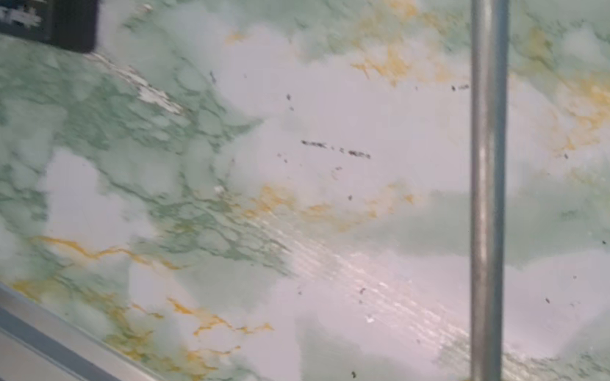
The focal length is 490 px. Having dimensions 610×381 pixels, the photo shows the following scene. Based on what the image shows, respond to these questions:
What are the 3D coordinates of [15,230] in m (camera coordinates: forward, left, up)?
(0.256, 0.115, -0.018)

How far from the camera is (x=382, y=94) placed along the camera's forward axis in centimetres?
18.6

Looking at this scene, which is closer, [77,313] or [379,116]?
[379,116]

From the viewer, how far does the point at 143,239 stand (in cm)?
23.1

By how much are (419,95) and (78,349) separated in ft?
0.59

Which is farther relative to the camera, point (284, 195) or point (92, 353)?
point (92, 353)

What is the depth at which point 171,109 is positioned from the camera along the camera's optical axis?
222 mm

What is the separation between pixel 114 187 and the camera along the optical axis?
23.5cm

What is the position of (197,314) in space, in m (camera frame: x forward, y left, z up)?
(0.224, 0.041, -0.049)

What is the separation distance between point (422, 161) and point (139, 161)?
0.12m

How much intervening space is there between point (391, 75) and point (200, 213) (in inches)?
3.68

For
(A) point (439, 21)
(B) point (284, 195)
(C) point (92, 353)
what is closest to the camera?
(A) point (439, 21)

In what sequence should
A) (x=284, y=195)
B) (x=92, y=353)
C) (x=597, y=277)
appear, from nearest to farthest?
1. (x=597, y=277)
2. (x=284, y=195)
3. (x=92, y=353)

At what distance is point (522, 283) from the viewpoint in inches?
6.56

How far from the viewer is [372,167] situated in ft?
0.62

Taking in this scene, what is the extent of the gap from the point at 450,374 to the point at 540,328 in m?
0.04

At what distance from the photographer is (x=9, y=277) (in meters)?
0.26

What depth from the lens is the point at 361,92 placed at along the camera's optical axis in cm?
18.9

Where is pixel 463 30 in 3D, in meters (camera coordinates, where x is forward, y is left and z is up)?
(0.172, -0.057, 0.054)

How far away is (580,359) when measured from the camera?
0.16 metres

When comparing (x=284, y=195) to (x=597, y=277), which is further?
(x=284, y=195)

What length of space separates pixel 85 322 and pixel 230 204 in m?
0.09
